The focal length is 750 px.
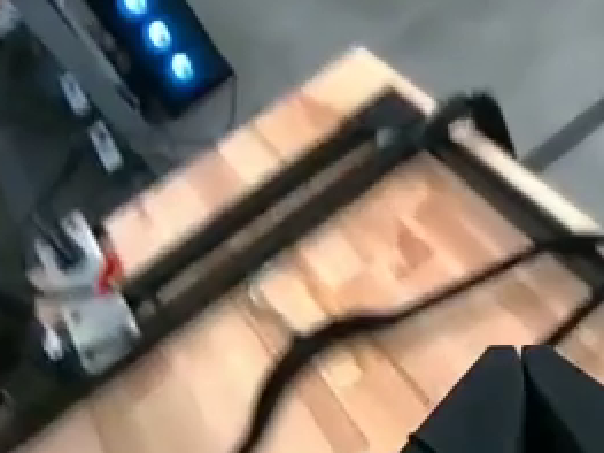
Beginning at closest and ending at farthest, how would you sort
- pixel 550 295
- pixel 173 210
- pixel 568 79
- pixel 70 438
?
pixel 550 295, pixel 70 438, pixel 173 210, pixel 568 79

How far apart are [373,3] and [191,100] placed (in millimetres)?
647

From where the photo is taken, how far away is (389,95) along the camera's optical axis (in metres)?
0.692

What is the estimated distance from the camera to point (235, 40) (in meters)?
2.647

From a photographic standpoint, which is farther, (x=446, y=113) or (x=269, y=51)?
(x=269, y=51)

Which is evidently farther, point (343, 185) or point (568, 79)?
point (568, 79)

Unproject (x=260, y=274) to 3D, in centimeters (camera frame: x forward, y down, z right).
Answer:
(64.6, 4.0, -3.2)

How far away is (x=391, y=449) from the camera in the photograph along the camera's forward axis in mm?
488

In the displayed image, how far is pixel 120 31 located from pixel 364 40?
69.1 centimetres

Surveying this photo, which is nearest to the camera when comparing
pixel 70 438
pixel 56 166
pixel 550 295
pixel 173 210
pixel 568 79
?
pixel 550 295

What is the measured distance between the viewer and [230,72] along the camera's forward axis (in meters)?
2.478

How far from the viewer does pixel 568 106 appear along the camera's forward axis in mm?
1786

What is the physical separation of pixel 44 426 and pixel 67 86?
182.7 cm

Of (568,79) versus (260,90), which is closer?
(568,79)

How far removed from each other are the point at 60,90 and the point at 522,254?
2.053 m

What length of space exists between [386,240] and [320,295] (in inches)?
2.72

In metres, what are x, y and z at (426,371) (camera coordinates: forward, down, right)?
(0.514, 0.101, 0.086)

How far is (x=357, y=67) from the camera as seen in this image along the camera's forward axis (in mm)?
773

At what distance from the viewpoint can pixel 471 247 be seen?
563mm

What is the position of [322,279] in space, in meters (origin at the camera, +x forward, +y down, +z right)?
(0.612, 0.042, 0.018)

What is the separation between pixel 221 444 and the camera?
55.3 cm

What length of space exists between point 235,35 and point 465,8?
0.819 m

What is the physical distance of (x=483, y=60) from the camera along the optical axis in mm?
2040
